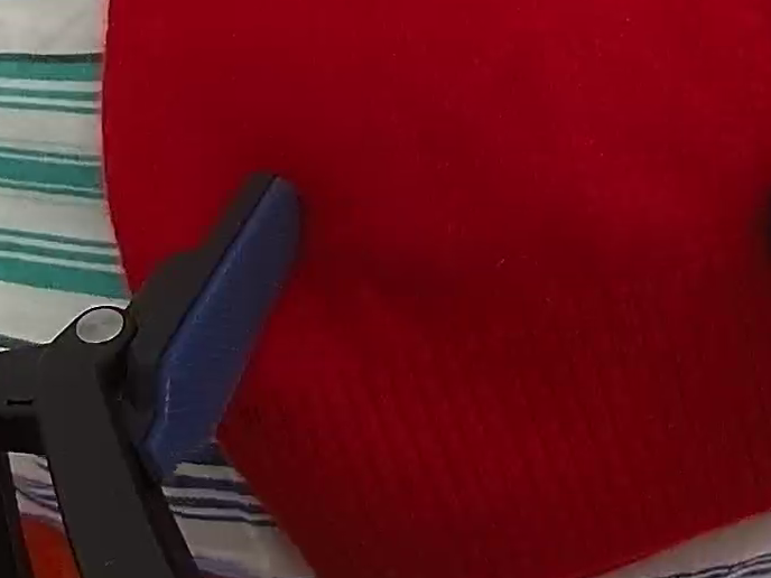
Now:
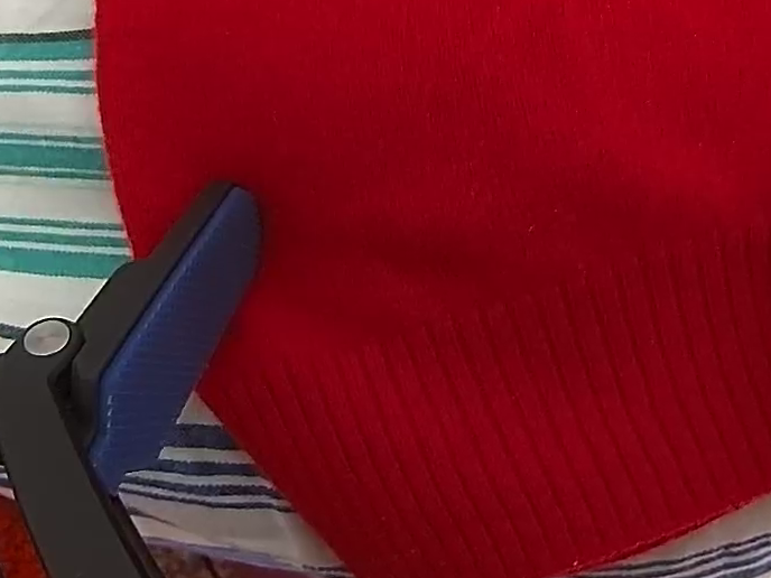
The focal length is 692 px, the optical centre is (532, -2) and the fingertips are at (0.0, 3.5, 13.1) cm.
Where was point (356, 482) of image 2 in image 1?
[333, 493]
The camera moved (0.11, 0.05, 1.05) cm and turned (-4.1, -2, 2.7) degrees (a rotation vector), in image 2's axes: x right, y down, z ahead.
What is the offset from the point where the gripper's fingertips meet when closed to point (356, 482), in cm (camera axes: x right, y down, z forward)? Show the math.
Match in image 1: (333, 493)
Lens distortion: too large to triangulate
Estimated depth ≈ 8.0 cm
Right of the camera ≈ -2.6 cm
Down from the camera ≈ 7.0 cm
Offset = (right, down, depth) - fingertips = (-2.6, 7.0, 8.0) - (0.0, 3.5, 13.1) = (-2.6, 3.5, -5.1) cm
If I closed now, would that point be between the fingertips? no
